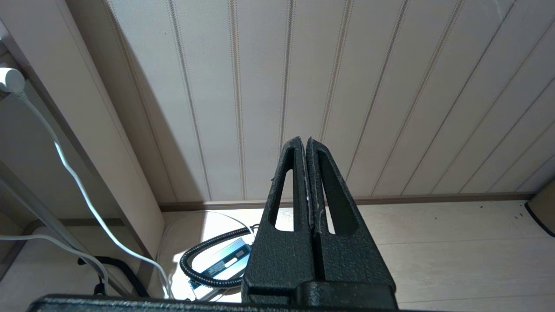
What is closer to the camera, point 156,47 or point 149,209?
point 156,47

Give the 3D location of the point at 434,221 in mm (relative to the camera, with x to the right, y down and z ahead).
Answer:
(499, 205, 889)

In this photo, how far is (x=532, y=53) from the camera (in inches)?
23.38

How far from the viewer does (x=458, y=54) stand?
605mm

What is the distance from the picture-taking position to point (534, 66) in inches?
24.08

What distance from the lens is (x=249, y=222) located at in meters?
1.01

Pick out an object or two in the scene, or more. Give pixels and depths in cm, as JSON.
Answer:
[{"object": "corrugated black hose", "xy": [185, 260], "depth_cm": 85.8}]

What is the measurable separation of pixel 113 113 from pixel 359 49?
60.5 cm

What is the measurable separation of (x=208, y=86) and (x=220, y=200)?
0.50 metres

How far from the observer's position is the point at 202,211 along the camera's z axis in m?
1.05

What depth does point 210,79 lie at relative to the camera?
678mm

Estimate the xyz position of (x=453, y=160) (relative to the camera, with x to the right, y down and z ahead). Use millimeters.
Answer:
(525, 8, 835)

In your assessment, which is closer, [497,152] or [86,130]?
[86,130]

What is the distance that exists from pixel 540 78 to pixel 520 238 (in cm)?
49.1

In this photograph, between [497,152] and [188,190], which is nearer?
[497,152]

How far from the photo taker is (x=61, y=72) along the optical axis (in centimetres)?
50.6

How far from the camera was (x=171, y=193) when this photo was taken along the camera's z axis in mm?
1033

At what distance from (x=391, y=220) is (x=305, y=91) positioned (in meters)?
0.53
